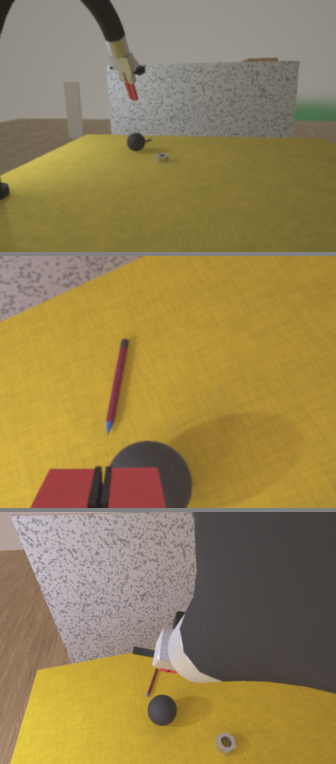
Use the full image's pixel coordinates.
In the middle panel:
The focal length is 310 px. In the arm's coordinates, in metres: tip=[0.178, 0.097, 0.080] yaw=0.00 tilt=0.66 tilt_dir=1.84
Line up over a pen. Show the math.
Pen: pixel (116, 385)
Going straight down, the gripper lands at: (158, 502)
Offset right in the image ~ -0.045 m
Offset up in the image ~ 0.124 m
Image right, in the arm's axes = (cos(yaw), sin(yaw)) = (cos(0.00), sin(0.00)) = (1.000, 0.000)
Image up, in the arm's axes = (-sin(yaw), cos(yaw)) = (0.000, 1.000)
Move = offset right * image right + offset up * image up = -0.045 * (1.000, 0.000) + 0.124 * (0.000, 1.000) = (-0.045, 0.124) m
Target = tip + move = (0.178, 0.097) + (-0.045, 0.124) = (0.133, 0.221) m
Distance to move = sqrt((-0.045)**2 + 0.124**2) = 0.132 m
Lined up to begin with (within 0.02 m)? 0.132 >= 0.02, so no
